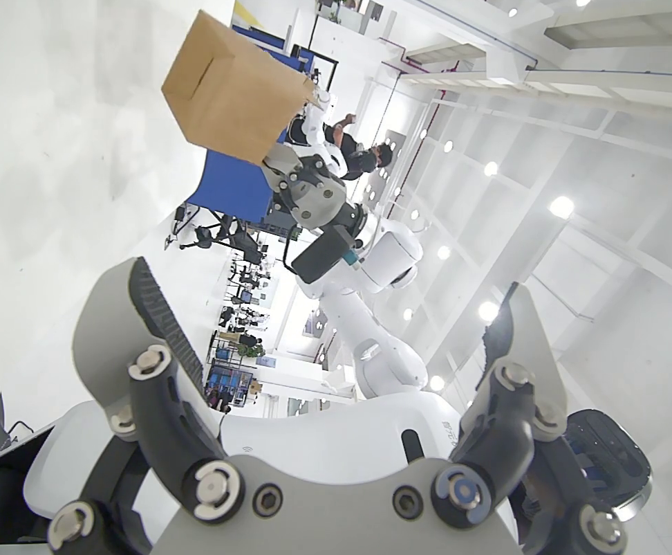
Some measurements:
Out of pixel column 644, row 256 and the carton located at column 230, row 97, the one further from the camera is pixel column 644, row 256.
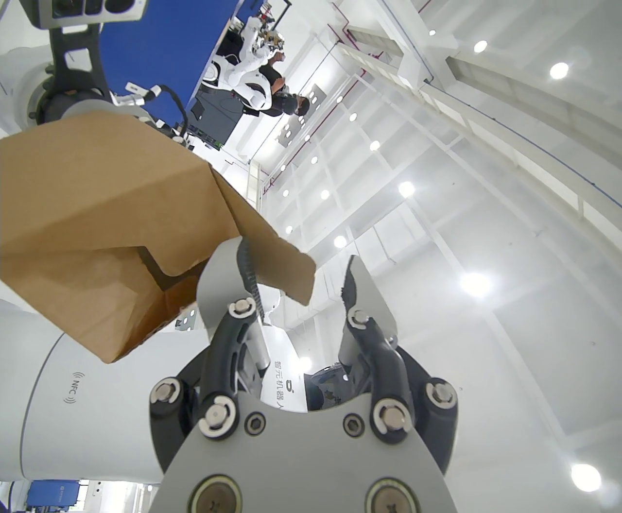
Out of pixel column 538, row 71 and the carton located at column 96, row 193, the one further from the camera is pixel column 538, row 71.
